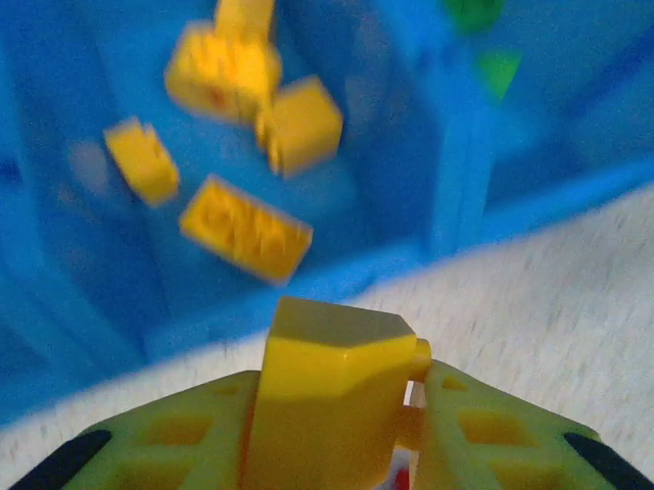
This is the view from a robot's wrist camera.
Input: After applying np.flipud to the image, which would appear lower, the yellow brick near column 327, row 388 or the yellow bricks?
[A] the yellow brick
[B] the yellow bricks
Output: B
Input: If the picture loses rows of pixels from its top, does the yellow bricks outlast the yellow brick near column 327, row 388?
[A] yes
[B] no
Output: B
